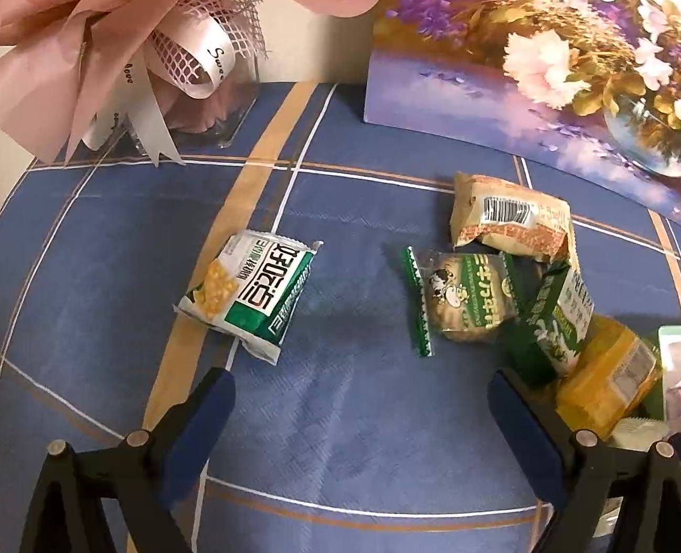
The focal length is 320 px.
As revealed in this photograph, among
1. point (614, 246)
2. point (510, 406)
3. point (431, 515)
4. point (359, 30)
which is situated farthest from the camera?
point (359, 30)

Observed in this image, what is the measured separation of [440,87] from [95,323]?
329 millimetres

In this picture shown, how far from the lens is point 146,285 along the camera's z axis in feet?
0.630

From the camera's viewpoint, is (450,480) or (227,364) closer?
(450,480)

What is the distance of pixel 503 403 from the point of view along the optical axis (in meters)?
0.093

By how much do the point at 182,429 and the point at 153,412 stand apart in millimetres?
110

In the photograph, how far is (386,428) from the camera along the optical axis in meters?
0.153

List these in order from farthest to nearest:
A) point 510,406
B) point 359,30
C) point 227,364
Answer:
point 359,30 > point 227,364 > point 510,406

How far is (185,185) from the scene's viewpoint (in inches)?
9.33

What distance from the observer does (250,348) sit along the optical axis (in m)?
0.152

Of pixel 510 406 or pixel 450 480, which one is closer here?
pixel 510 406

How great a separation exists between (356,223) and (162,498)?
19.4 cm

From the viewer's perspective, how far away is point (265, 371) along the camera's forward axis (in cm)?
16.8

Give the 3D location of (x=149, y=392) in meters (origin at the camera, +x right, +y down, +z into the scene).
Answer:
(-0.114, 0.068, 0.158)

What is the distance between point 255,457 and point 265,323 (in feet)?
0.237

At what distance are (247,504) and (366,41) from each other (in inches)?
15.80

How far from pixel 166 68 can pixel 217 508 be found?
0.251 meters

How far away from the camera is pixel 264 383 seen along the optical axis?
16.4cm

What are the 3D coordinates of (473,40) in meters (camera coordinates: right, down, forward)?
(0.105, -0.193, 0.192)

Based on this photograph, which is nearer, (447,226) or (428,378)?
(428,378)

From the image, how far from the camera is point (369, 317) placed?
0.184 metres

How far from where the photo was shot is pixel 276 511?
0.130m

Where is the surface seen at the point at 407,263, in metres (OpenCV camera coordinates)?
(0.040, -0.008, 0.187)
